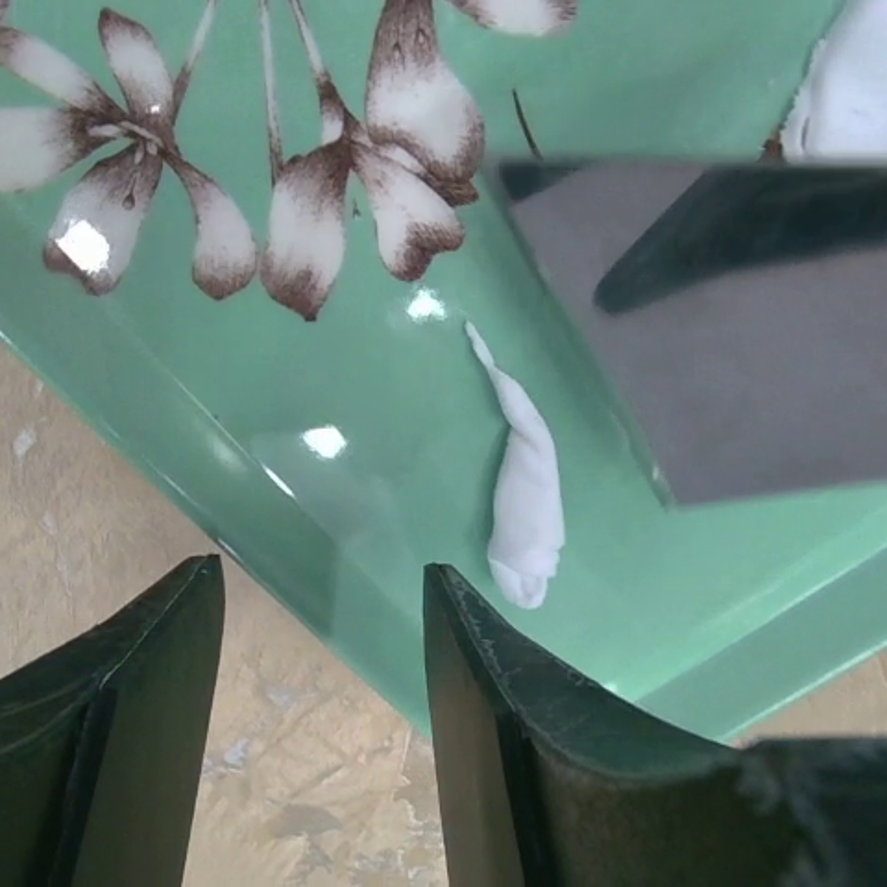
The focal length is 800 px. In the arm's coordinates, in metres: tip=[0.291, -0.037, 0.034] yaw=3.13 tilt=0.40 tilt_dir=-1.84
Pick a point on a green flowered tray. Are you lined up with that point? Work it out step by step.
Green flowered tray: at (381, 396)
Spot straight below the gripper: (313, 518)
Error right in the picture ≈ 0.014 m
Error up in the picture ≈ 0.027 m
Picture right, in the arm's axes = (cos(yaw), sin(yaw)) = (cos(3.13), sin(3.13)) = (-1.000, 0.012)
Picture up, in the arm's axes = (-sin(yaw), cos(yaw)) = (-0.012, -1.000)
Move = error right × picture right + error up × picture up = 0.014 × (-1.000, 0.012) + 0.027 × (-0.012, -1.000) = (-0.014, -0.027) m
New position = tip + move = (0.291, -0.037) + (-0.014, -0.027) = (0.277, -0.064) m
Distance to move = √((-0.014)² + (-0.027)²) = 0.030 m
Lined up (within 0.02 m)? 0.030 ≥ 0.02, so no
